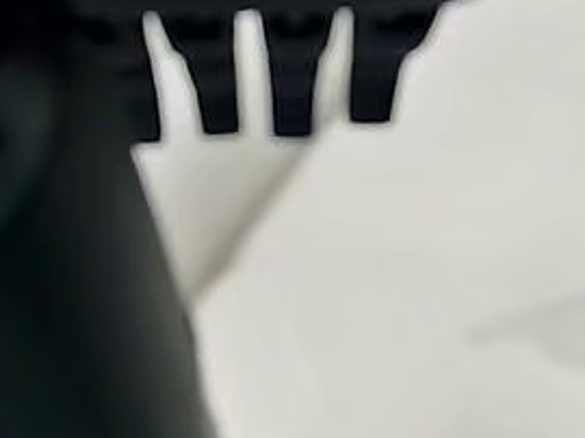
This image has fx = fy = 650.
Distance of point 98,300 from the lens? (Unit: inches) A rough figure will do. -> It's roughly 3 in from the lens.
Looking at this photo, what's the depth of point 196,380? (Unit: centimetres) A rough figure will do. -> Maybe 12 cm.
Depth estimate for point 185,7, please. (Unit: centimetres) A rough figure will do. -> It's roughly 7 cm from the lens.
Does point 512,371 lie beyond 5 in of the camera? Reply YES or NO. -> YES
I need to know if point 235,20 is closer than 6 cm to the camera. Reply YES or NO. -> NO
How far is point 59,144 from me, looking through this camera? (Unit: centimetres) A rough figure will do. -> Approximately 7 cm.
